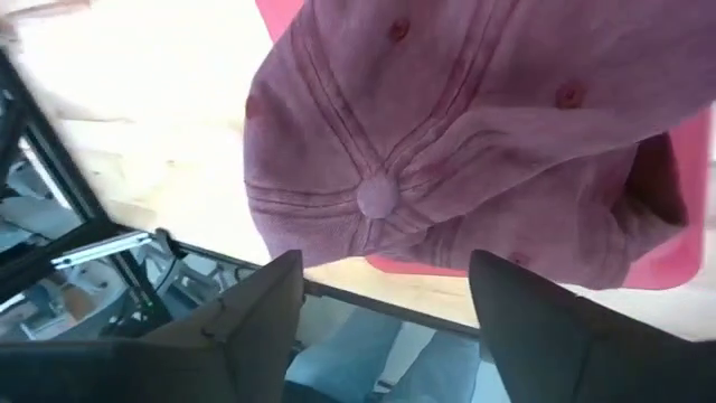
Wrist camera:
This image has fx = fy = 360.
Looking at this frame, should the TCP go left to align with the maroon hat located at (448, 134)? No
Along the tool's pointing axis, how far past the tip is the maroon hat located at (448, 134)? 1.1 inches
In the eye-in-hand camera, how far vertically is the maroon hat located at (448, 134) from the gripper's approach line? 1.4 inches up
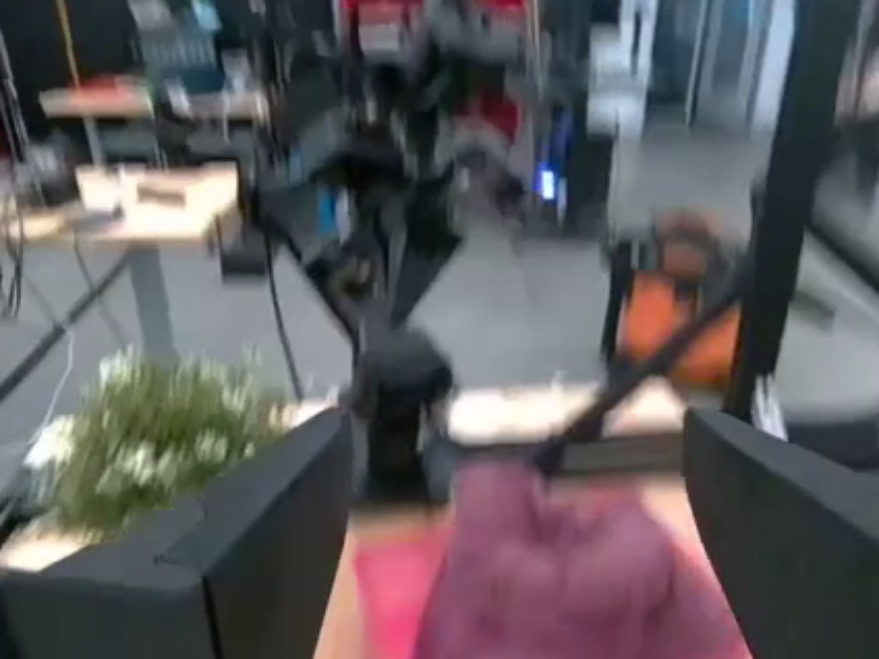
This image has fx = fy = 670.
Looking at this frame, should the TCP go left to align with the maroon hat located at (560, 581)? No
Along the tool's pointing axis, how far past the tip is the maroon hat located at (560, 581)? 9.3 inches
In the eye-in-hand camera, how far vertically is the maroon hat located at (560, 581) from the gripper's approach line? 9.1 inches down
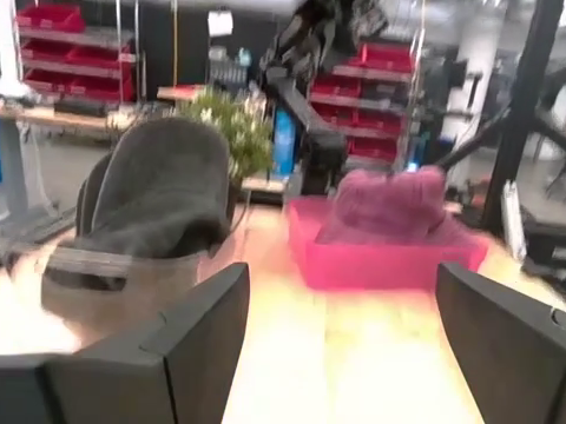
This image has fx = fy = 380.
Looking at this frame, should the TCP go left to align with the black cap located at (160, 177)? Yes
Along the tool's pointing axis, how far past the tip is the red cap located at (379, 201)? 15.1 inches
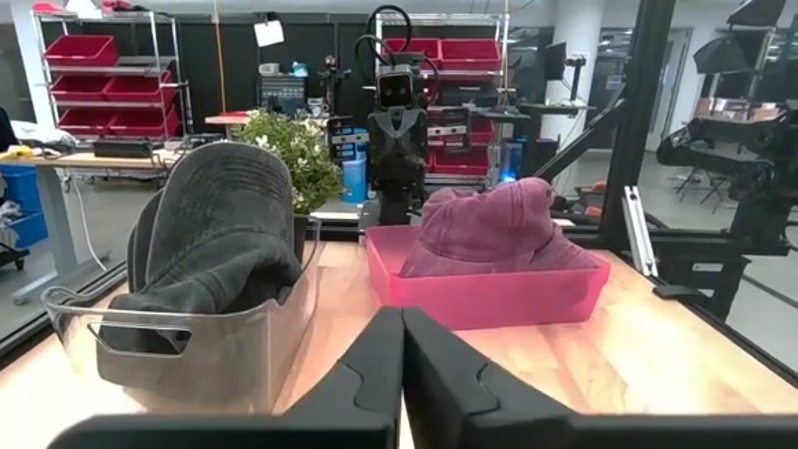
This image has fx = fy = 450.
Looking at this frame, should the TCP go left to align with the maroon hat located at (488, 226)? No
Along the tool's pointing axis, how far past the tip is the pink tray located at (495, 298)? 14.3 inches
